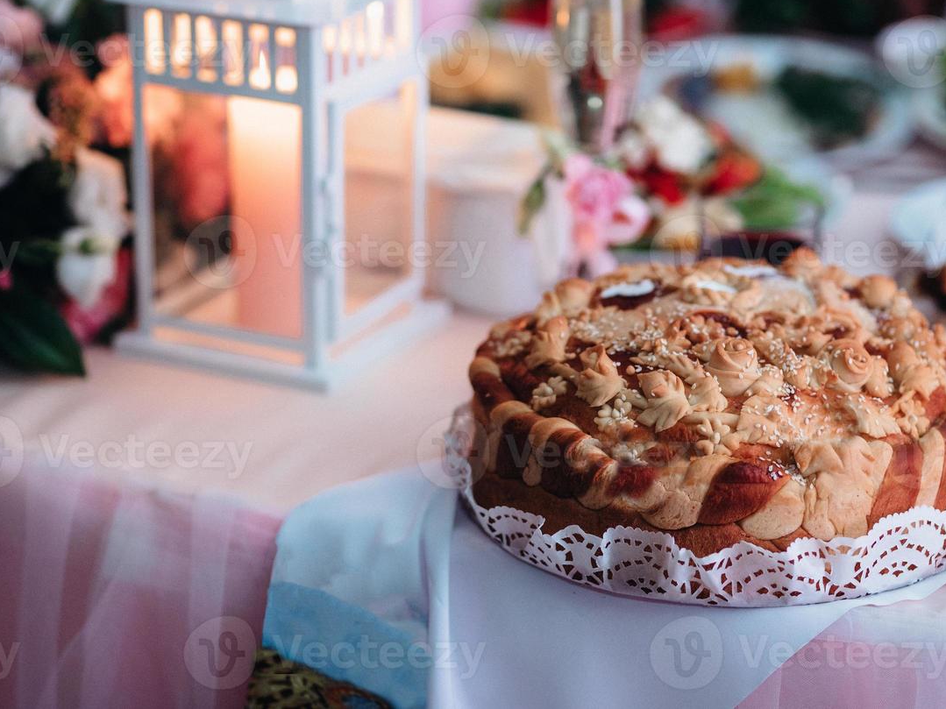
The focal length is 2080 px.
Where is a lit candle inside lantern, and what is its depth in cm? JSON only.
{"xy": [266, 213], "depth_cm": 148.8}
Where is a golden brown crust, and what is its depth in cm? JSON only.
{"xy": [728, 406], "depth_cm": 122.8}
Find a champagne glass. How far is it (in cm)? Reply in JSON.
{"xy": [598, 33], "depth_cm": 153.1}
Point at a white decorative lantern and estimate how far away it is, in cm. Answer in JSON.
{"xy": [278, 141], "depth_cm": 146.6}
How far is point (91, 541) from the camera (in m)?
1.36
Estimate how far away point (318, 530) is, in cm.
130.1
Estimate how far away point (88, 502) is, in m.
1.36
